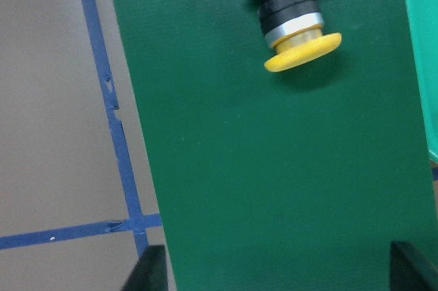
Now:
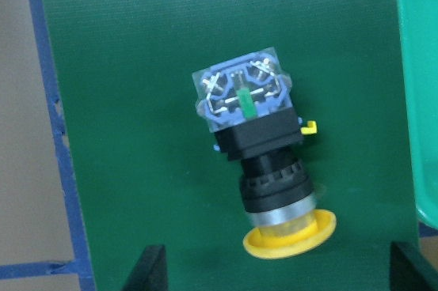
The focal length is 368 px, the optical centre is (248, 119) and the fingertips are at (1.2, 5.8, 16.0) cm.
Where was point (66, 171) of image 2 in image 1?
[117, 139]
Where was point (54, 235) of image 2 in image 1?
[110, 197]
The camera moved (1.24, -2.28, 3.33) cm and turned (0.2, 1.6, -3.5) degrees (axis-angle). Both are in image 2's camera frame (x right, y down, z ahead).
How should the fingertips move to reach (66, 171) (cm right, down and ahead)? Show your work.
Match in image 1: (117, 139)
Lens distortion: small
Without the rotation = (117, 139) rotated by (-0.2, -1.6, 3.5) degrees = (104, 132)
Parallax in y = 132 - 171 = -39 px
Pixels from centre = 132 - 119 = 13 px
Depth = (focal length × move down - pixels from centre × move ahead) / parallax = (368 × (-2.28) - 13 × 3.33) / (-39) = (-839.04 - 43.29) / (-39) = -882.33 / (-39) = 22.6 cm
Right of the camera = (x - centre x) × depth / focal length = (66 - 248) × 22.6 / 368 = -11.2 cm
Down from the camera = (y - centre y) × depth / focal length = (171 - 119) × 22.6 / 368 = 3.2 cm
From the fingertips = (right, down, depth) - fingertips = (-11.2, 3.2, 22.6) - (1.2, 5.8, 16.0) = (-12.4, -2.6, 6.6) cm
Would the fingertips close on that exact spot? no
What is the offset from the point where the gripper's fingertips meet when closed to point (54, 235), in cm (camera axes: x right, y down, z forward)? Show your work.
Match in image 1: (110, 197)
Lens distortion: small
Without the rotation = (110, 197) rotated by (-0.2, -1.6, 3.5) degrees = (93, 190)
Parallax in y = 190 - 235 = -45 px
Pixels from centre = 190 - 119 = 71 px
Depth = (focal length × move down - pixels from centre × move ahead) / parallax = (368 × (-2.28) - 71 × 3.33) / (-45) = (-839.04 - 236.43) / (-45) = -1075.47 / (-45) = 23.9 cm
Right of the camera = (x - centre x) × depth / focal length = (54 - 248) × 23.9 / 368 = -12.6 cm
Down from the camera = (y - centre y) × depth / focal length = (235 - 119) × 23.9 / 368 = 7.5 cm
From the fingertips = (right, down, depth) - fingertips = (-12.6, 7.5, 23.9) - (1.2, 5.8, 16.0) = (-13.8, 1.7, 7.9) cm
Would the fingertips close on that exact spot? no
